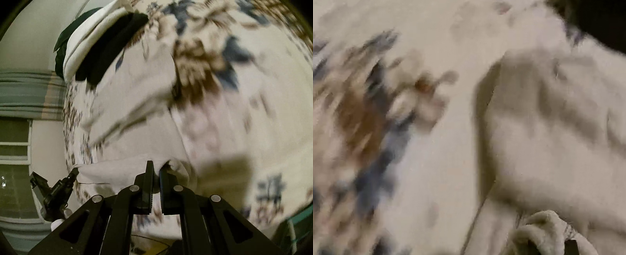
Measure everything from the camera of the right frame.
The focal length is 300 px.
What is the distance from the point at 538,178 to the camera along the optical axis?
0.205 metres

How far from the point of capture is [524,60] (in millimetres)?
268

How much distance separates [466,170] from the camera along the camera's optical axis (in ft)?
0.708

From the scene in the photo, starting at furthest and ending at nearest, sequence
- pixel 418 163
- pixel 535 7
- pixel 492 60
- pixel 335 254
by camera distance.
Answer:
pixel 535 7
pixel 492 60
pixel 418 163
pixel 335 254

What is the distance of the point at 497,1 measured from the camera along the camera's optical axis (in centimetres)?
32.7

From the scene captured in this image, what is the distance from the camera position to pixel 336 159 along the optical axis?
0.207 m

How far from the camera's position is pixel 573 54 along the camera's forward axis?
11.81 inches

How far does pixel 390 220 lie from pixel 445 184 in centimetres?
4.7

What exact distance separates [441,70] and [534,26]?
0.411 ft

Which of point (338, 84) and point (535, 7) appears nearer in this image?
point (338, 84)

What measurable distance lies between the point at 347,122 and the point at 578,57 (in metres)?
0.237

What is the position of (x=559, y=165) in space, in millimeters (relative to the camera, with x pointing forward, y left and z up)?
(215, -68, -29)

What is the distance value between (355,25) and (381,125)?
0.127m

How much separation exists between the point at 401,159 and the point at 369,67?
0.094m

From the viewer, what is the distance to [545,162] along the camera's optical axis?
0.704 feet

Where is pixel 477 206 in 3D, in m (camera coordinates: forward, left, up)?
(0.205, -0.005, -0.055)

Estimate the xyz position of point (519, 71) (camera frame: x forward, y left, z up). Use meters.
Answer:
(0.258, -0.043, 0.051)

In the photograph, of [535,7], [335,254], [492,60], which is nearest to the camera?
[335,254]

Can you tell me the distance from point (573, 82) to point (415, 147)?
0.154 meters

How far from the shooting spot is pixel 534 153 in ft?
0.717

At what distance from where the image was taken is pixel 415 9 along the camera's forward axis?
29.9 cm

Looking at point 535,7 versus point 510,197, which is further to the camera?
point 535,7
